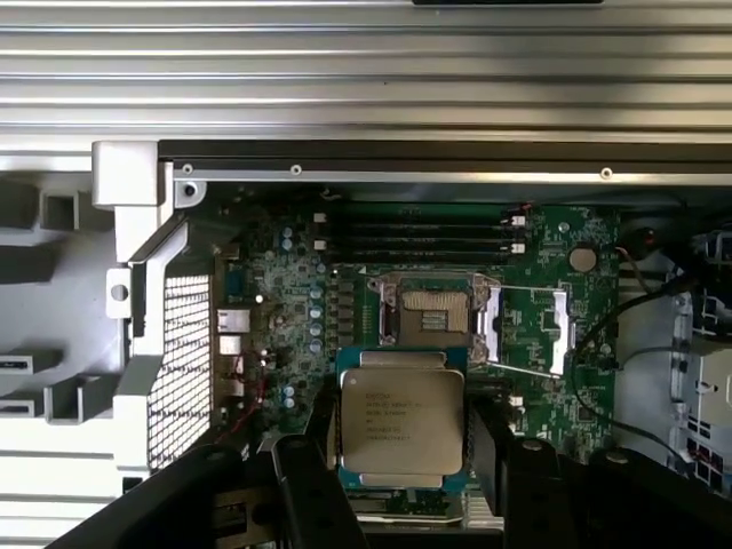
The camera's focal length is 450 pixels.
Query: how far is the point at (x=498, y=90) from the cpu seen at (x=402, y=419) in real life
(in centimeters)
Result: ~31.3 cm
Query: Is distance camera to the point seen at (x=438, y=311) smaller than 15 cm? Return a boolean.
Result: false
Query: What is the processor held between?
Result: The gripper's black fingers
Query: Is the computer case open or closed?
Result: Open
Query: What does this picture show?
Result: A gripper holds a computer processor above a green motherboard inside an open computer case that sits on a ridged metal surface.
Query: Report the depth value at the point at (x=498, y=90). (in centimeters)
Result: ~36.5 cm
